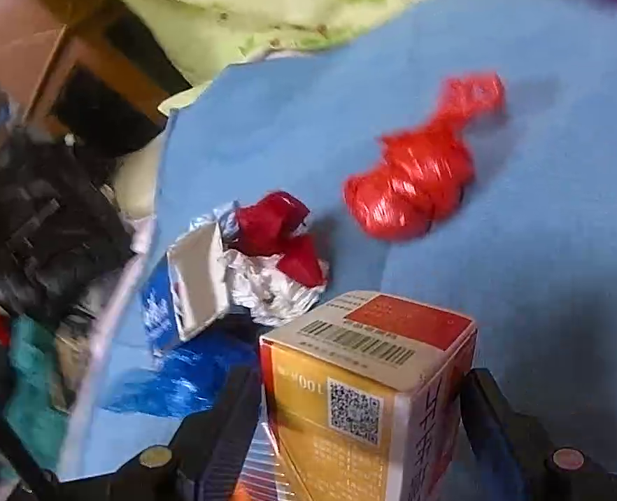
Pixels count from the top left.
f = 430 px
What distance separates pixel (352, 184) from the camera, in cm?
24.3 cm
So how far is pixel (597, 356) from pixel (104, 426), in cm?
52.0 cm
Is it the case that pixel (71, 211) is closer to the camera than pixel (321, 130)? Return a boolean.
false
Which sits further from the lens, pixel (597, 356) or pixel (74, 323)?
pixel (74, 323)
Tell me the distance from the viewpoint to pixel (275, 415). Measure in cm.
10.7 cm
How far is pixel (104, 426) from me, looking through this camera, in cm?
45.8 cm
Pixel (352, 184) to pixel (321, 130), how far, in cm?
21.7 cm
